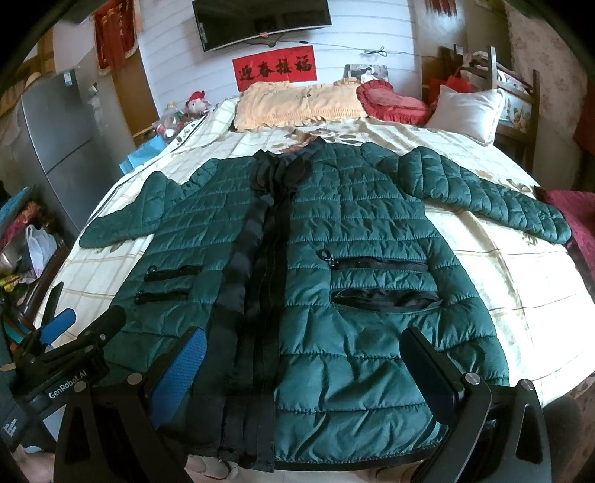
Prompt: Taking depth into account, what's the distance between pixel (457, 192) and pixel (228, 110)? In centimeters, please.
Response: 117.2 cm

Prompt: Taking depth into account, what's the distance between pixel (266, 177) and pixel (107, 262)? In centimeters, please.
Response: 38.9 cm

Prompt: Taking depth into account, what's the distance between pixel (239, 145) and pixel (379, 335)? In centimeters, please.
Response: 67.5 cm

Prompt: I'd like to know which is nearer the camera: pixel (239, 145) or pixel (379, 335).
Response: Pixel (379, 335)

